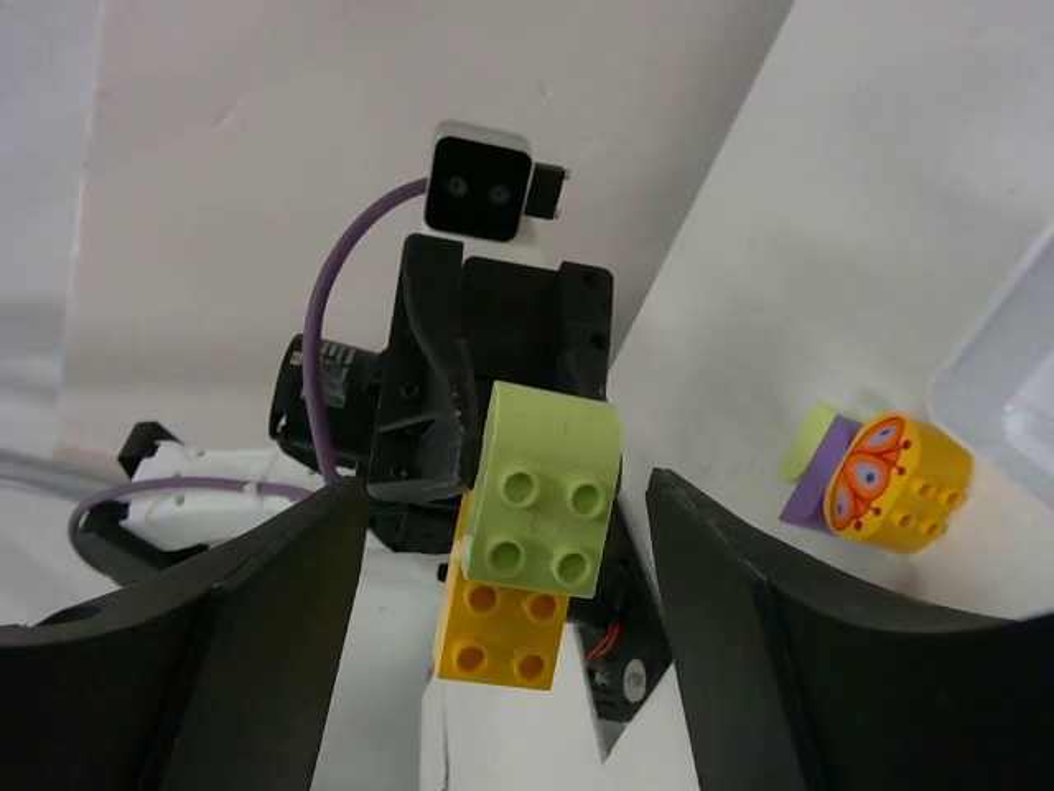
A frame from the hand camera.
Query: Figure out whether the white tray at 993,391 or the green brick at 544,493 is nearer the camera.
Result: the green brick
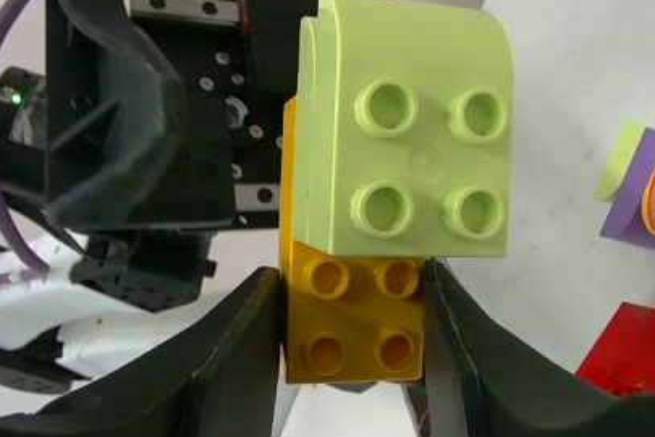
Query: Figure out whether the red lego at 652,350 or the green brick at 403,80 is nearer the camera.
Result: the green brick
